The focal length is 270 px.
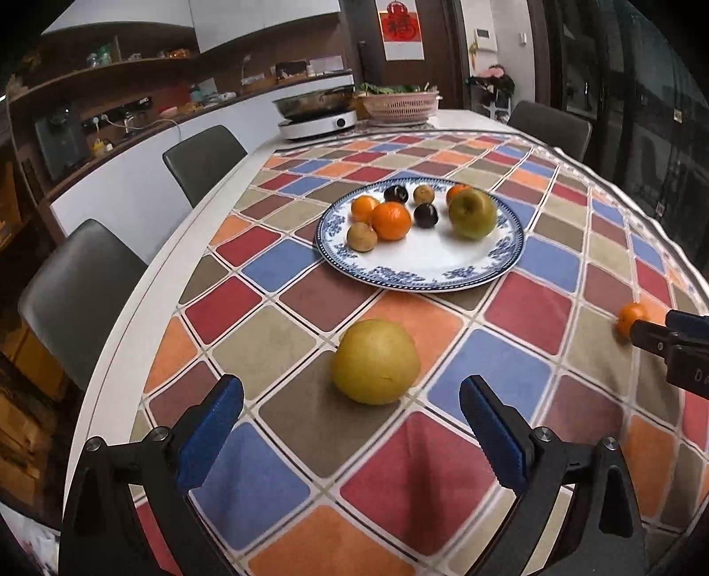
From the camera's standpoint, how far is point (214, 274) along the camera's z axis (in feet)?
0.925

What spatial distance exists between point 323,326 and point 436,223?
0.159 meters

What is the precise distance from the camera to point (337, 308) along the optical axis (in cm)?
21.7

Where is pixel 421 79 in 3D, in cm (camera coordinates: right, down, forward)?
(59.5, -187.6, 168.7)

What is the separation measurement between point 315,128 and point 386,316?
0.679 meters

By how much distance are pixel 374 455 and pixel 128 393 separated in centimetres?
22.8

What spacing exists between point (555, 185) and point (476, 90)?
6.646 ft

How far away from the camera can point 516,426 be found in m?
0.070

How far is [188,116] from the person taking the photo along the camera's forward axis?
3.309 ft

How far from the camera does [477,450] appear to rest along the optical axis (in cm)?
12.5

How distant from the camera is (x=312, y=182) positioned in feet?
1.384

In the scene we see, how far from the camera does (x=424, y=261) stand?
23.5 cm

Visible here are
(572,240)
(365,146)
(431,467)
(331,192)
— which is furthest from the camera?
(365,146)

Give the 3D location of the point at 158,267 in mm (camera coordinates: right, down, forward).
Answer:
(-283, -49, 325)

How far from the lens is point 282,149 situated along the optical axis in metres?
0.669

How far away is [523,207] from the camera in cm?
28.7

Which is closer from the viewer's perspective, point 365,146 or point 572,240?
point 572,240

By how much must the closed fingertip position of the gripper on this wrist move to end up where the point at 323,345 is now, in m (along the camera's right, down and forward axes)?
(-0.020, -0.003, 0.063)

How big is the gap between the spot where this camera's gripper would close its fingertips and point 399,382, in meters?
0.026

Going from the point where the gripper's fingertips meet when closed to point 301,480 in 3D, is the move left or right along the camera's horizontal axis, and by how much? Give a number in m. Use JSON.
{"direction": "left", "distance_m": 0.028}

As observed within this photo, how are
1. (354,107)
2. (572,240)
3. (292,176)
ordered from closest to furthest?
(572,240) < (292,176) < (354,107)

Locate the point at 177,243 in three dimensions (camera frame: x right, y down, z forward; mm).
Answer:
(-281, -93, 370)

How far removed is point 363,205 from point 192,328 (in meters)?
0.214

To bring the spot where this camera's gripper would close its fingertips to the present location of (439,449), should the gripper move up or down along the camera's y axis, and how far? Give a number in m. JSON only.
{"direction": "down", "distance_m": 0.048}

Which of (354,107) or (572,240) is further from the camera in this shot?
(354,107)

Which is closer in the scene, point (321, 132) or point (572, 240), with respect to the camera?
point (572, 240)
